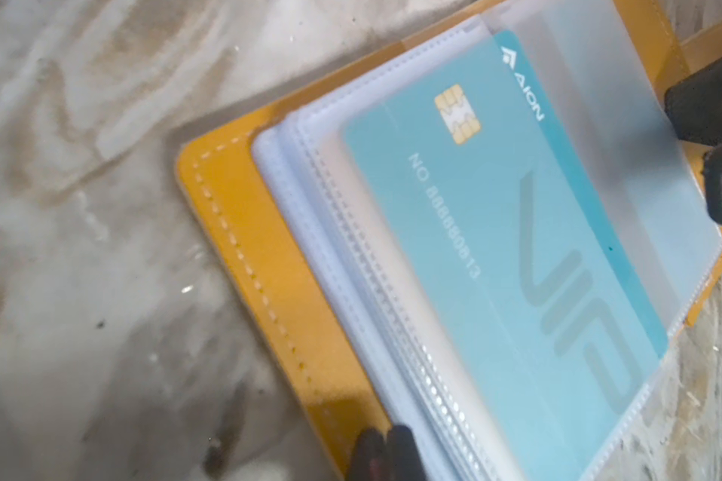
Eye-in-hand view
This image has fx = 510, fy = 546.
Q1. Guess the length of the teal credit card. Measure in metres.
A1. 0.08 meters or so.

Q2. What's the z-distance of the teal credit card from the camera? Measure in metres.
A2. It's about 0.11 meters away.

